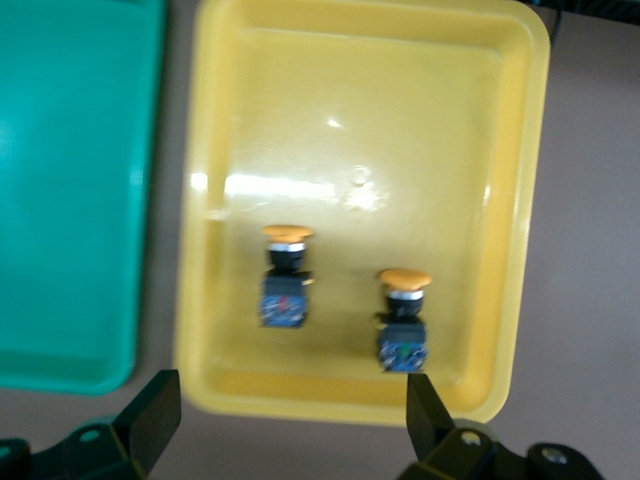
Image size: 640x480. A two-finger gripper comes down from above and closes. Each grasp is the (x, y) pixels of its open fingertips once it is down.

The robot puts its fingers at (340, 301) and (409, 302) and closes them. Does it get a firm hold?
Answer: No

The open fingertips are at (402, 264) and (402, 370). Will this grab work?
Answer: Yes

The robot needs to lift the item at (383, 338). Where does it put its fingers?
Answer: [[363, 316], [431, 319]]

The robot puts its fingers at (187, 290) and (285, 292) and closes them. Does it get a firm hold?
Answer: No

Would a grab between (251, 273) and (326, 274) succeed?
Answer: Yes

